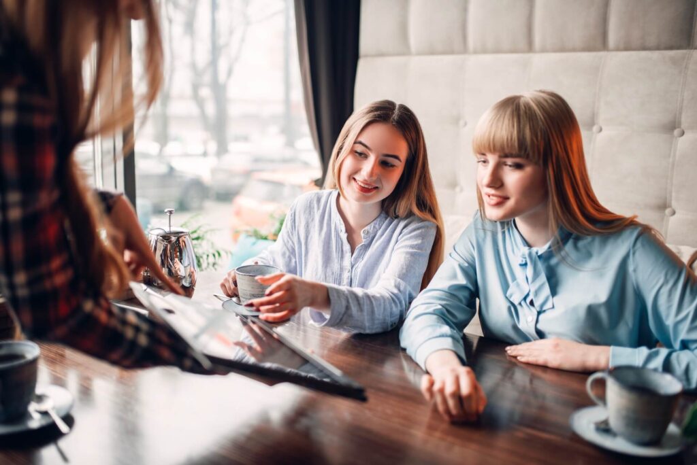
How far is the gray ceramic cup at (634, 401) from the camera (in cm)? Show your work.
Edge pixels: (585, 390), (683, 390)
Actual size ≈ 12.8 cm
Size in the image = 683 - 585 = 98 px
Focal length ≈ 590 px
Depth = focal length · actual size / size in the image = 590 · 12.8 / 98 = 77.1 cm
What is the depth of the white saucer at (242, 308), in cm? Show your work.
Edge pixels: (223, 301), (258, 316)
Actual size ≈ 7.8 cm
Size in the image = √((258 - 223)² + (316 - 301)²) = 38 px
Depth = focal length · actual size / size in the image = 590 · 7.8 / 38 = 121.1 cm
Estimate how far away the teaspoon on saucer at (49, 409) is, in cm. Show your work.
Edge pixels: (32, 401), (70, 431)
Actual size ≈ 6.9 cm
Size in the image = √((70 - 32)² + (431 - 401)²) = 48 px
Depth = focal length · actual size / size in the image = 590 · 6.9 / 48 = 84.8 cm
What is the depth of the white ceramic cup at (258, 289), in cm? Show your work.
Edge pixels: (235, 271), (279, 271)
Actual size ≈ 9.3 cm
Size in the image = 279 - 235 = 44 px
Depth = focal length · actual size / size in the image = 590 · 9.3 / 44 = 124.7 cm
